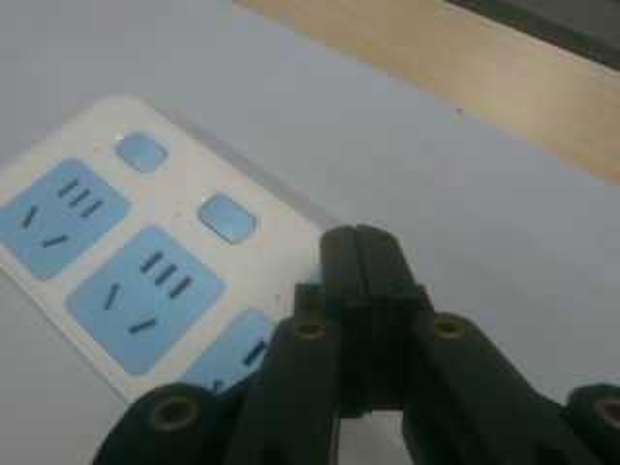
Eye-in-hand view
If someone claimed the socket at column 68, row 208 is smaller than the blue switch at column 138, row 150, would they be in error?
Answer: Yes
At the same range, which of the socket or the blue switch would return fewer points to a depth camera?
Answer: The blue switch
Would the right arm have the shorter reach to the socket, if arms stood at the photo's left and right edges?
Answer: No
